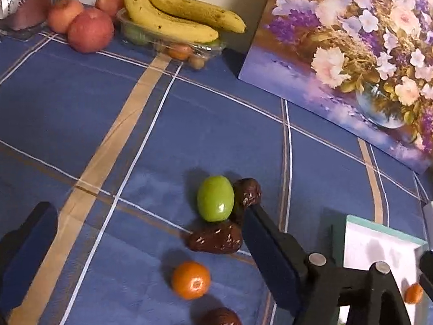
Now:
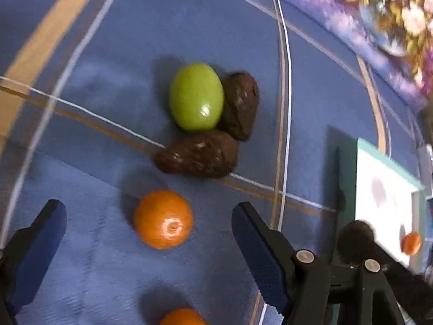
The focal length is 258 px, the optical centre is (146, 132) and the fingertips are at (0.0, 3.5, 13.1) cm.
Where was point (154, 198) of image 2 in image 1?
[185, 266]
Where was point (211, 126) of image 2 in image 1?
[224, 219]
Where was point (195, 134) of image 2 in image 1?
[214, 224]
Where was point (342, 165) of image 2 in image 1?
[334, 240]
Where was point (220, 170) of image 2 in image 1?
[230, 248]
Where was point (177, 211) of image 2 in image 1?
[200, 274]
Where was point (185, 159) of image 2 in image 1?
[206, 241]
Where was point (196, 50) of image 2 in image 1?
[217, 160]
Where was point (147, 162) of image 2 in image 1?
[180, 243]
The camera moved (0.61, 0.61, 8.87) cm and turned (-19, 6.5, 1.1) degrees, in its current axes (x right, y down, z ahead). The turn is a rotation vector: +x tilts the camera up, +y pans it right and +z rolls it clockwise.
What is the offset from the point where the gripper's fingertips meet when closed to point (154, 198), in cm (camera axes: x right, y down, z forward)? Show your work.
Same point in image 1: (185, 266)
Lens distortion: too large to triangulate
Depth by eye ≈ 14.7 cm
Right of the camera ≈ 0.4 cm
Down from the camera ≈ 3.9 cm
From the fingertips = (right, down, depth) - fingertips = (0.4, 3.9, 14.7) - (0.0, 3.5, 13.1) = (0.4, 0.4, 1.6) cm
Between the fingers? maybe
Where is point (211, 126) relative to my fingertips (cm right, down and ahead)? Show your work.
Same point in image 1: (224, 219)
Lens distortion: too large to triangulate
Depth by eye ≈ 17.9 cm
Right of the camera = (x - centre x) · depth / focal length = (211 - 146) · 17.9 / 258 = 4.5 cm
Down from the camera = (y - centre y) · depth / focal length = (126 - 132) · 17.9 / 258 = -0.4 cm
From the fingertips = (right, down, depth) - fingertips = (4.5, -0.4, 17.9) - (0.0, 3.5, 13.1) = (4.5, -3.9, 4.8) cm
Between the fingers? no
